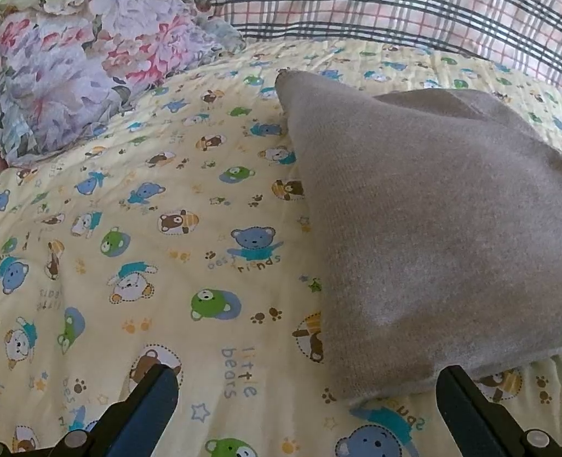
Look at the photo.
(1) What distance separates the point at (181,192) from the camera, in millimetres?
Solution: Estimated at 269 millimetres.
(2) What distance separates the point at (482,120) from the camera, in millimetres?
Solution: Estimated at 243 millimetres.
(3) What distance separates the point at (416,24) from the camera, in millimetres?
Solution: Estimated at 478 millimetres.
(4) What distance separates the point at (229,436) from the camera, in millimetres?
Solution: Estimated at 126 millimetres.
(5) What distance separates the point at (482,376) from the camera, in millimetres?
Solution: Estimated at 132 millimetres.
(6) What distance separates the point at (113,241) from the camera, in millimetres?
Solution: Estimated at 222 millimetres.
